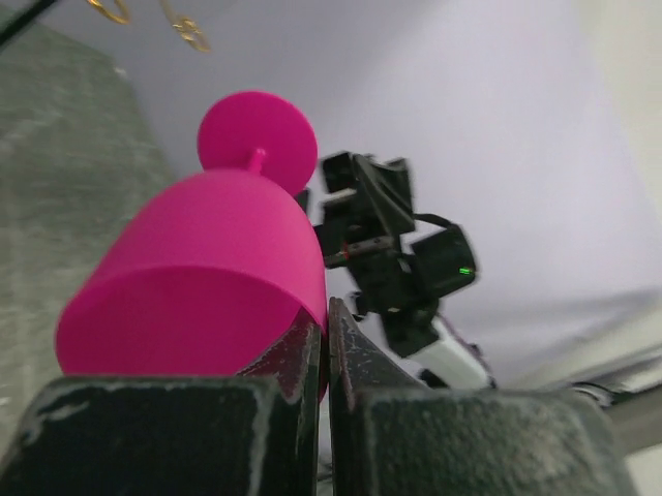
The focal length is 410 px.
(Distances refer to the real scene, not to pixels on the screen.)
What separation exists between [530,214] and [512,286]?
15.8 cm

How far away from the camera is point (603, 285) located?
2.806ft

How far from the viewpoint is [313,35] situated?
834mm

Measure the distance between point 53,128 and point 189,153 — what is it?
0.336 metres

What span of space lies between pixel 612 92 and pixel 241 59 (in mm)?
761

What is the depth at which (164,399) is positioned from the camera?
3.4 centimetres

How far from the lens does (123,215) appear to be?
2.147ft

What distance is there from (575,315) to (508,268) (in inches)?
7.26

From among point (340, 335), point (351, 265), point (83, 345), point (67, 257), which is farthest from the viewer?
point (67, 257)

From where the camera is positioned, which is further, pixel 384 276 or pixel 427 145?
pixel 427 145

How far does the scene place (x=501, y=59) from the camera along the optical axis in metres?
0.791

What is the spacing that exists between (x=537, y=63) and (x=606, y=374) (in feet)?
2.050

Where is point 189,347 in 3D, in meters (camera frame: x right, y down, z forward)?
(-0.053, 0.037, 0.153)

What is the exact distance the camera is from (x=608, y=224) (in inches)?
32.72

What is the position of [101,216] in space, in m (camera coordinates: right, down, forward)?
(-0.345, -0.052, 0.609)

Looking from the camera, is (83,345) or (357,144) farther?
(357,144)

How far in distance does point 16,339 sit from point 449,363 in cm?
50.4

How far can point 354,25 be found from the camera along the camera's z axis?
81.7 cm

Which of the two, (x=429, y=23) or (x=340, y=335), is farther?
(x=429, y=23)

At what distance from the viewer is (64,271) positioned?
0.505 m

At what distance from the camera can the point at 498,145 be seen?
0.818 metres

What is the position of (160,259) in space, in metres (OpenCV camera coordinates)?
(-0.043, 0.002, 0.103)

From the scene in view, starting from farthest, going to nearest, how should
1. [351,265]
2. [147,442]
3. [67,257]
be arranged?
[67,257]
[351,265]
[147,442]
